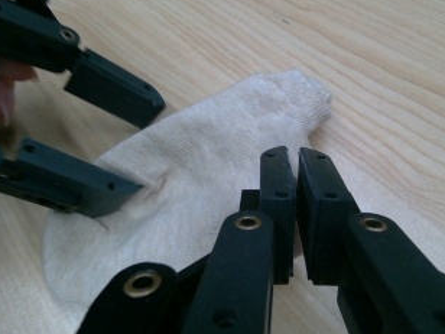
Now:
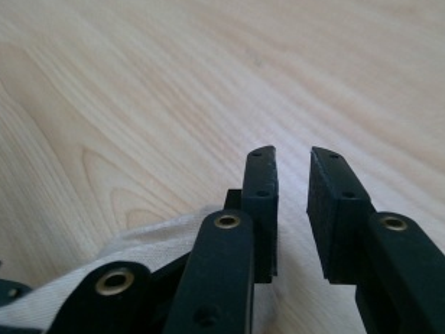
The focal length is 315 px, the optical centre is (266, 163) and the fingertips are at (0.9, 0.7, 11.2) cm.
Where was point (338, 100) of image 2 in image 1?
[360, 48]
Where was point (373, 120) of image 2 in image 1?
[392, 63]
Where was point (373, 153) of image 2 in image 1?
[394, 88]
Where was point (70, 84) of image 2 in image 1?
[117, 41]
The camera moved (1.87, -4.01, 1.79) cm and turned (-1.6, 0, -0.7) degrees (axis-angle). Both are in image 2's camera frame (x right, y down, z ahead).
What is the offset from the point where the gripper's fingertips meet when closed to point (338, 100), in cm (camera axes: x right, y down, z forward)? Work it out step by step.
Match in image 1: (360, 48)
Lens distortion: small
Corrected for the turn = (360, 48) rotated by (1.6, 0, 0.7) degrees = (362, 39)
Shift in y = 39 - 100 = -61 px
Pixels from centre = 39 - 163 = -124 px
Depth = (focal length * move down - pixels from centre * move ahead) / shift = (315 * (-4.01) - (-124) * 1.79) / (-61) = (-1263.15 - (-221.96)) / (-61) = -1041.19 / (-61) = 17.1 cm
Right of the camera = (x - centre x) * depth / focal length = (338 - 266) * 17.1 / 315 = 3.9 cm
Down from the camera = (y - centre y) * depth / focal length = (100 - 163) * 17.1 / 315 = -3.4 cm
Offset = (right, down, depth) - fingertips = (3.9, -3.4, 17.1) - (0.9, 0.7, 11.2) = (3.0, -4.1, 5.9) cm
Between the fingers? no
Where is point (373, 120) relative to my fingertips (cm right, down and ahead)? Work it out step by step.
Match in image 1: (392, 63)
Lens distortion: small
Corrected for the turn = (392, 63) rotated by (1.6, 0, 0.7) degrees = (394, 55)
Shift in y = 55 - 120 = -65 px
Pixels from centre = 55 - 163 = -108 px
Depth = (focal length * move down - pixels from centre * move ahead) / shift = (315 * (-4.01) - (-108) * 1.79) / (-65) = (-1263.15 - (-193.32)) / (-65) = -1069.83 / (-65) = 16.5 cm
Right of the camera = (x - centre x) * depth / focal length = (373 - 266) * 16.5 / 315 = 5.6 cm
Down from the camera = (y - centre y) * depth / focal length = (120 - 163) * 16.5 / 315 = -2.3 cm
Offset = (right, down, depth) - fingertips = (5.6, -2.3, 16.5) - (0.9, 0.7, 11.2) = (4.7, -3.0, 5.3) cm
Between the fingers? no
